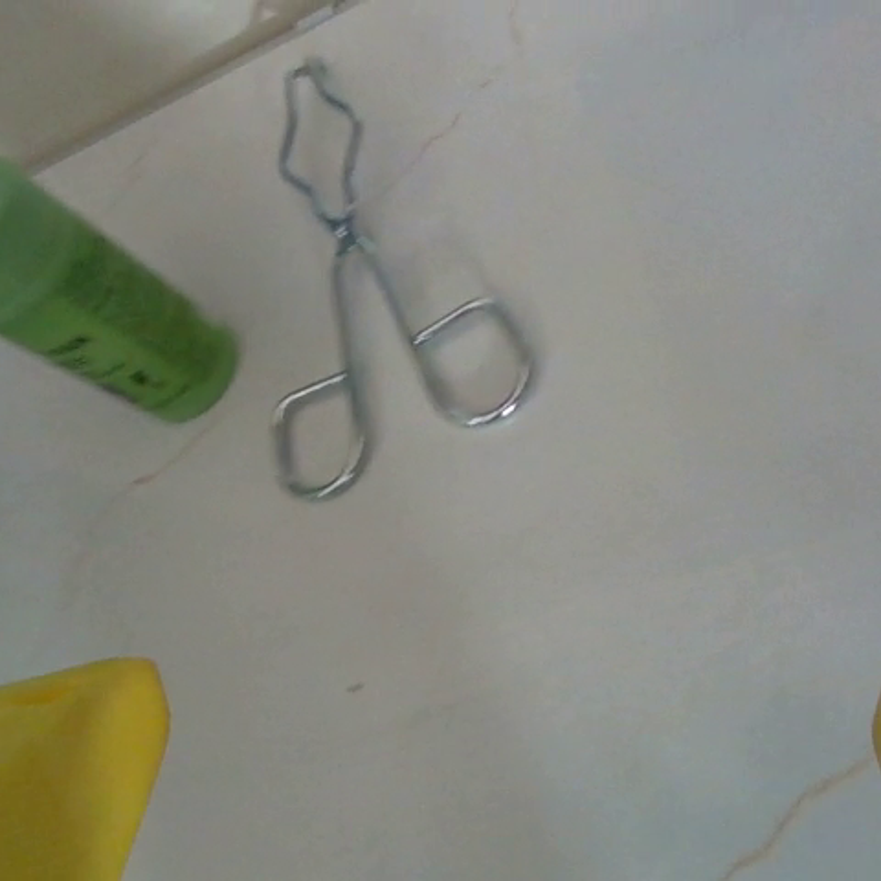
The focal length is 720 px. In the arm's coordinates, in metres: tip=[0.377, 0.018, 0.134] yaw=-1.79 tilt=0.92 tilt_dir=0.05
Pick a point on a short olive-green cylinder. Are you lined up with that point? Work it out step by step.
Short olive-green cylinder: at (79, 296)
Spot straight below the gripper: (662, 728)
Gap right in the image ≈ -0.170 m
Gap up in the image ≈ 0.130 m
Image right, in the arm's axes = (cos(yaw), sin(yaw)) = (cos(-1.79), sin(-1.79)) = (-0.217, -0.976)
Image up, in the arm's axes = (-sin(yaw), cos(yaw)) = (0.976, -0.217)
Move = gap right × image right + gap up × image up = -0.170 × (-0.217, -0.976) + 0.130 × (0.976, -0.217) = (0.164, 0.138) m
New position = tip + move = (0.377, 0.018) + (0.164, 0.138) = (0.541, 0.156) m
Distance to move = √(0.164² + 0.138²) = 0.214 m
Lined up (within 0.02 m)? 0.214 ≥ 0.02, so no
